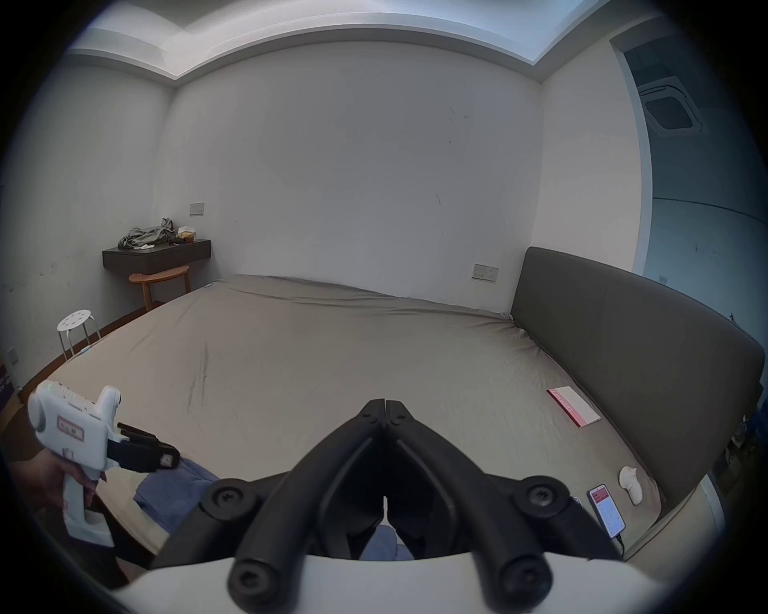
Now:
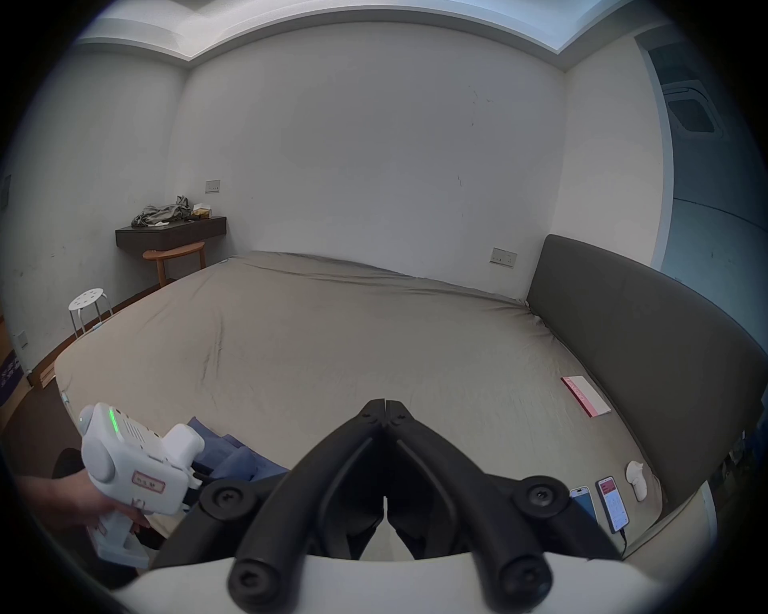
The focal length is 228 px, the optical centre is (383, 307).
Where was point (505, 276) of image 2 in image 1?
[488, 291]
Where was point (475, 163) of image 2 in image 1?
[453, 181]
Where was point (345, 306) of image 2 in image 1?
[327, 330]
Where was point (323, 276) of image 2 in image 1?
[305, 299]
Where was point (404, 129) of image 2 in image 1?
[383, 150]
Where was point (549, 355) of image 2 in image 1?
[534, 368]
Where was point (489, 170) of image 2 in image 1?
[467, 187]
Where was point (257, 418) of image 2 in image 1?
[241, 444]
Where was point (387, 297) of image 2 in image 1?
[370, 319]
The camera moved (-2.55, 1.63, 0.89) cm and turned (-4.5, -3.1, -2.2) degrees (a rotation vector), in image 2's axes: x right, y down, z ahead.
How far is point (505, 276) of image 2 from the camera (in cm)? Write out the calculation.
Match in image 1: (488, 291)
Lens distortion: too large to triangulate
Estimated depth: about 138.1 cm
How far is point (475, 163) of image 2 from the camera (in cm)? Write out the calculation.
Match in image 1: (453, 181)
Lens distortion: too large to triangulate
Estimated depth: about 112.1 cm
